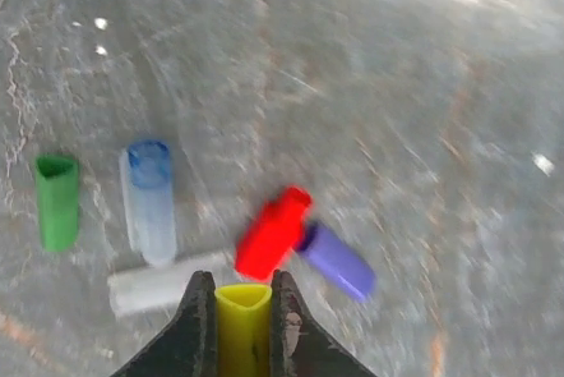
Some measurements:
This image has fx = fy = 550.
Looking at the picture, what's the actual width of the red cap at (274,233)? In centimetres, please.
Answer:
1.5 centimetres
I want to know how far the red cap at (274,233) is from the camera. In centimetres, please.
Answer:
17.3 centimetres
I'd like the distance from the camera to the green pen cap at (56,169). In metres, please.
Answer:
0.169 metres
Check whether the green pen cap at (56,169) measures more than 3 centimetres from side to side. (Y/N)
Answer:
N
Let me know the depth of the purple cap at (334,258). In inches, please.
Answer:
7.1 inches
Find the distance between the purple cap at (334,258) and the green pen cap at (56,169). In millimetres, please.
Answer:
92 millimetres
